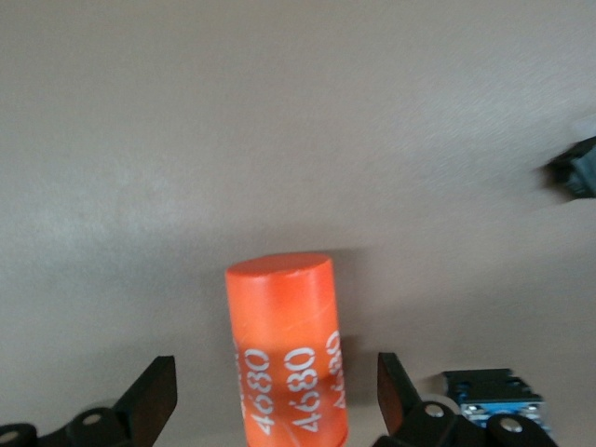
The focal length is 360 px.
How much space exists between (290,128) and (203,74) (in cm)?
5.0

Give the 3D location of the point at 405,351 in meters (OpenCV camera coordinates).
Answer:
(0.051, 0.061, 0.176)

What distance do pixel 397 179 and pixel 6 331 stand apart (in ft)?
0.715

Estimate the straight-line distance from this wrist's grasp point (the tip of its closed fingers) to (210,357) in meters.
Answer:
0.041

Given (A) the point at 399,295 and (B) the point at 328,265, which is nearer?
(B) the point at 328,265

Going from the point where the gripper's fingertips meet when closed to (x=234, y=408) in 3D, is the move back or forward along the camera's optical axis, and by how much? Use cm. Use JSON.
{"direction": "forward", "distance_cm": 2.1}

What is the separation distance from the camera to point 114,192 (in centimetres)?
18.1

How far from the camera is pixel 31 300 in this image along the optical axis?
0.189 m

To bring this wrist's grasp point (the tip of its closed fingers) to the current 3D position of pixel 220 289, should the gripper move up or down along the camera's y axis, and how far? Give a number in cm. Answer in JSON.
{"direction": "up", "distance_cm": 3.1}

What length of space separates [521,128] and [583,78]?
33mm

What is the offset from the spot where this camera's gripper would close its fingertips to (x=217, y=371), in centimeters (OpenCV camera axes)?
(-3.2, 1.1, 2.0)

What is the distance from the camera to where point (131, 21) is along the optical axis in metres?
0.173

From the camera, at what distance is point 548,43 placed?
0.523ft

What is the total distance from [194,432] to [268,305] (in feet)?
0.331

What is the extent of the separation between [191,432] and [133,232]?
10.9 centimetres

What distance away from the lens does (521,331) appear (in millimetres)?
171

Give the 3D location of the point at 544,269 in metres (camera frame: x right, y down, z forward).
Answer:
(0.114, 0.020, 0.167)

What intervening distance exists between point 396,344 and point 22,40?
23.8 centimetres

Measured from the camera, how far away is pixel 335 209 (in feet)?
0.567

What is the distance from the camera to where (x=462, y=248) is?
0.556 ft

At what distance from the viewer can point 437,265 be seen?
17.1cm

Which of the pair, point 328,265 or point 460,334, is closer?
point 328,265

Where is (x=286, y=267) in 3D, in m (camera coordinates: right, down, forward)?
(-0.006, 0.016, 0.146)

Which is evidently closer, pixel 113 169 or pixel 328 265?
pixel 328 265

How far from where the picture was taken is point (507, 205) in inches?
6.55
